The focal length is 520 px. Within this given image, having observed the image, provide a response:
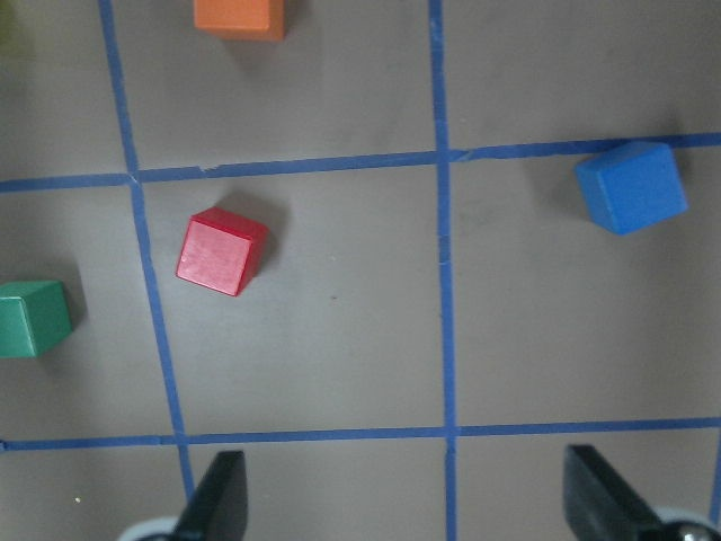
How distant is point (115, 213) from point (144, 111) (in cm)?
8.7

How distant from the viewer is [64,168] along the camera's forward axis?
0.422m

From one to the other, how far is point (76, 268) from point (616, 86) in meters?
0.454

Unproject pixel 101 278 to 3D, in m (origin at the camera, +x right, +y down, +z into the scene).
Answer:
(-0.222, 0.007, 0.445)

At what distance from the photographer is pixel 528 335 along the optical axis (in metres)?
0.438

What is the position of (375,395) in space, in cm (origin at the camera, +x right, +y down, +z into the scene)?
(1.1, 10.9, 46.0)

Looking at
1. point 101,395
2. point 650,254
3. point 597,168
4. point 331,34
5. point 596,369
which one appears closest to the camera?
point 597,168

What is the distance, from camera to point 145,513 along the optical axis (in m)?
0.506

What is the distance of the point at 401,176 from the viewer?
0.409 m

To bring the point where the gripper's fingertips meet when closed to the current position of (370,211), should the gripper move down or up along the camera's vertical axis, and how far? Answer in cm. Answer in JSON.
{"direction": "up", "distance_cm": 10.5}

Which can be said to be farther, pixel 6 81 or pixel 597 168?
pixel 6 81

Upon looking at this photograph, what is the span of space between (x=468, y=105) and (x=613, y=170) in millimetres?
114

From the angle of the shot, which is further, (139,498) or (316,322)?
(139,498)

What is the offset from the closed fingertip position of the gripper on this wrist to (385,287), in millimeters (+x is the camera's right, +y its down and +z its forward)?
(7, -43, 274)

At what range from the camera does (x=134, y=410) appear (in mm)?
477

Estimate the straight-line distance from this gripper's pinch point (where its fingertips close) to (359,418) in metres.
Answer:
0.316

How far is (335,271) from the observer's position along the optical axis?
433 millimetres

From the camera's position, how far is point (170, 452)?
48.7cm

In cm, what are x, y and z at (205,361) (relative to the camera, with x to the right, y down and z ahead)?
(-13.8, 8.0, 46.0)

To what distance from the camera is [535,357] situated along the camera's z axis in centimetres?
44.4

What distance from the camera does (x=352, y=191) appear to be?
0.415m

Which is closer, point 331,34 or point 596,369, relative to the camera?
point 331,34

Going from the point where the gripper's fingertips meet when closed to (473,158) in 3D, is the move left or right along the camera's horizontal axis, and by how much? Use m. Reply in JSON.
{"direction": "right", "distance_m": 0.073}

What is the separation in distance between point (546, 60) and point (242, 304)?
0.305 meters

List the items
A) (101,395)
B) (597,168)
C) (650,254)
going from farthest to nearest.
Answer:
(101,395) > (650,254) > (597,168)

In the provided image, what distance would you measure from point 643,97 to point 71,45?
431 mm

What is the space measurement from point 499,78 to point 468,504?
0.371 metres
